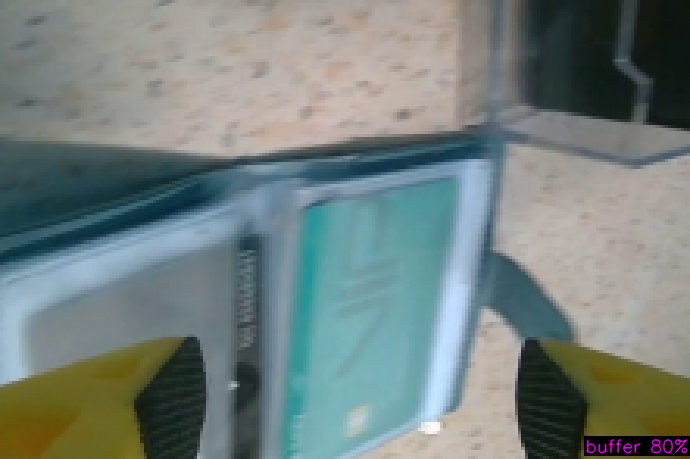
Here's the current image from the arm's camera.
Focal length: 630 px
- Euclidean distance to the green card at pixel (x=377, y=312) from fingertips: 85 mm
